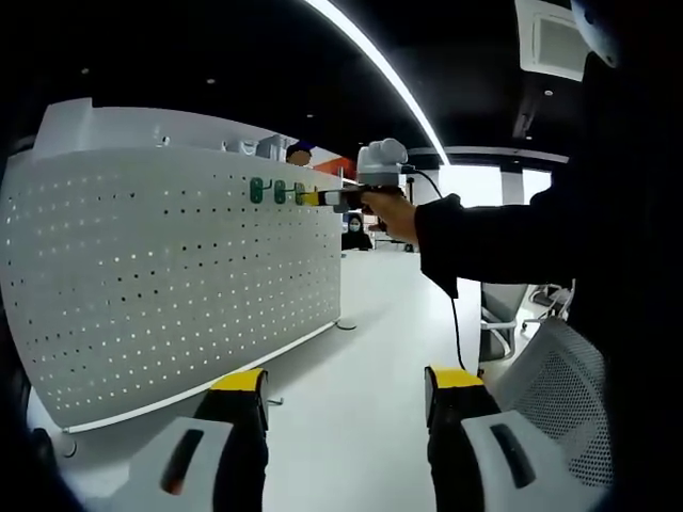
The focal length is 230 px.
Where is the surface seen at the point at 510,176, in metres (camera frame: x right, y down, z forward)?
(4.079, -2.145, 4.106)

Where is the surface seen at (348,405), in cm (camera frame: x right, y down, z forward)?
(0.7, 20.9, 28.7)

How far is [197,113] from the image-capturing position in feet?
6.454

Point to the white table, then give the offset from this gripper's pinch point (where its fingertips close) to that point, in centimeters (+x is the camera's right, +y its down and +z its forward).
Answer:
(363,320), offset (5.5, 10.2, 47.4)

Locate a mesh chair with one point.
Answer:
(555, 373)

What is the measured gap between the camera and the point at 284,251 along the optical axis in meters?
0.410

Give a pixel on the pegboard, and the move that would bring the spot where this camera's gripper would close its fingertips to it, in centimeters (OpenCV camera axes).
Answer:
(171,277), offset (-23.0, -3.2, 11.6)

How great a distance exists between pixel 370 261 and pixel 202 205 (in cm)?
130.7

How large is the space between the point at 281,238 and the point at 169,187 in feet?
0.729

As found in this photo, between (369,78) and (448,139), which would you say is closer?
(369,78)

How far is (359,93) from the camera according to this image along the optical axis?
2.544m

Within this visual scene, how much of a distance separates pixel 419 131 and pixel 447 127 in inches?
22.14

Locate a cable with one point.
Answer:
(457,320)

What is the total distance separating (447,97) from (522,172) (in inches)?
124.67

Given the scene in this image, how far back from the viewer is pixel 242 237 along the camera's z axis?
33.3cm

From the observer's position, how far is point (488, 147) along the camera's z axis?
3700 mm

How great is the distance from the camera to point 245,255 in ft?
1.123

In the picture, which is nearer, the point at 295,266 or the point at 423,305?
the point at 295,266

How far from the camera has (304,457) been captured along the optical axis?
0.622 ft

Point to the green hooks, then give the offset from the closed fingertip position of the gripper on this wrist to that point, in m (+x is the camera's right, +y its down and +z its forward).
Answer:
(280, 192), offset (-0.112, -0.179, 0.258)

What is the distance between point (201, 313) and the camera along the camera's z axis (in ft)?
0.924

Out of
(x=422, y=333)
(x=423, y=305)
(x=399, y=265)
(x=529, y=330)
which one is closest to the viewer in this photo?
(x=422, y=333)
